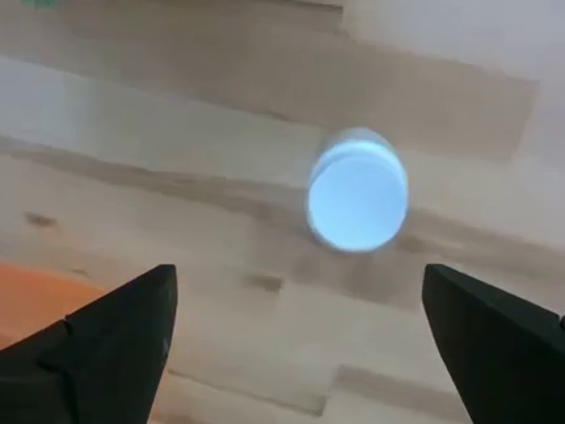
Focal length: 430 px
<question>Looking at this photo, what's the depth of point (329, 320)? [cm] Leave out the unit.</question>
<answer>24.9</answer>
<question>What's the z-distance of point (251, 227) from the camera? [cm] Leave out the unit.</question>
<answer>24.0</answer>
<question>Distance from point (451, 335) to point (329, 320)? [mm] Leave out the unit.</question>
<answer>158</answer>
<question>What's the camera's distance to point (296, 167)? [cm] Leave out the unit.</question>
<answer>22.6</answer>
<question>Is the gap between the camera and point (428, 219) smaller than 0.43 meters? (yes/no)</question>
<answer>yes</answer>
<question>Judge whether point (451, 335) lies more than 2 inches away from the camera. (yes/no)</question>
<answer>yes</answer>
